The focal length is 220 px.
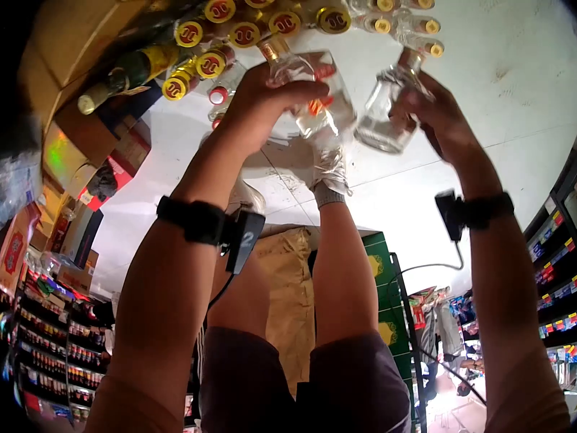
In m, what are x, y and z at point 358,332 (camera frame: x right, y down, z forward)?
(0.108, 0.183, 0.303)

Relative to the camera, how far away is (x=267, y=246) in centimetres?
81.1

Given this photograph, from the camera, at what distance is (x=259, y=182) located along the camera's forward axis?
2.101 ft

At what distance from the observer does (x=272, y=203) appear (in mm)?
716

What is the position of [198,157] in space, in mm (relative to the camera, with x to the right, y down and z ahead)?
(-88, -57, 197)

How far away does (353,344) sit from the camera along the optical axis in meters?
0.296

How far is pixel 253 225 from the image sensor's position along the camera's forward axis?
230mm

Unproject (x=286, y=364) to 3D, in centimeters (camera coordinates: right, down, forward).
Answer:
(-1.6, 55.3, 70.1)

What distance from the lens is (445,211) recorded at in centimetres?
24.3

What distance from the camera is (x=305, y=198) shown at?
0.707 metres

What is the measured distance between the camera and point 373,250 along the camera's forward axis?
85.4 cm

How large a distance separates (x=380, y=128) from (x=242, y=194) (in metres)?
0.406

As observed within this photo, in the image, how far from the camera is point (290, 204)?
72.7 centimetres
